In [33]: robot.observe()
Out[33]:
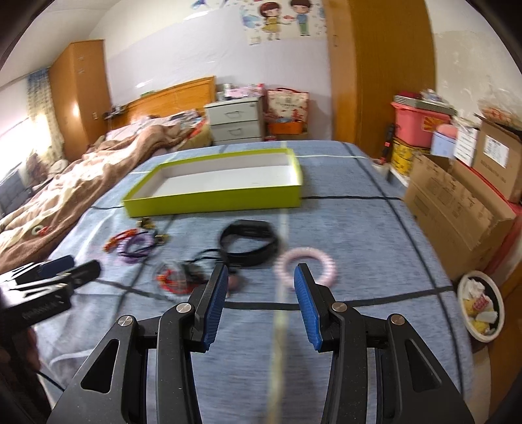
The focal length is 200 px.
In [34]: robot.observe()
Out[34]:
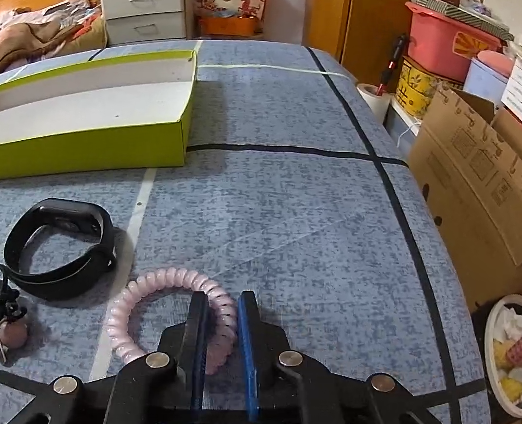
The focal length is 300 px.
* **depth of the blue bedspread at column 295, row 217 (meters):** 0.16
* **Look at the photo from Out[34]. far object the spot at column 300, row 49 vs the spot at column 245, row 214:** spot at column 300, row 49
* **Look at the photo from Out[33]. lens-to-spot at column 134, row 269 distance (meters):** 0.19
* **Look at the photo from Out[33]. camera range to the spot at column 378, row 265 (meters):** 0.17
